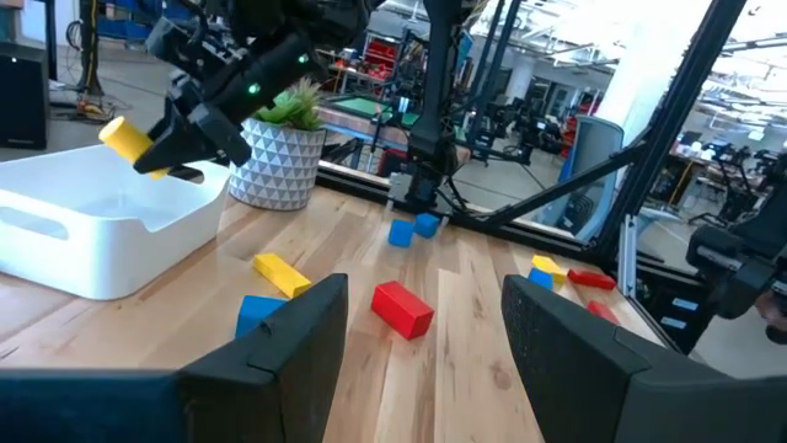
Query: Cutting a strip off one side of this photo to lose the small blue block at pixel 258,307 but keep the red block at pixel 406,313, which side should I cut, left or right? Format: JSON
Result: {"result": "left"}
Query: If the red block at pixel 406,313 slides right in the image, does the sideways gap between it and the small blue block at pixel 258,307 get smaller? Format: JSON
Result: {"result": "no"}
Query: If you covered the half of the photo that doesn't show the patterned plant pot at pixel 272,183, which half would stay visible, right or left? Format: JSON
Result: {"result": "left"}
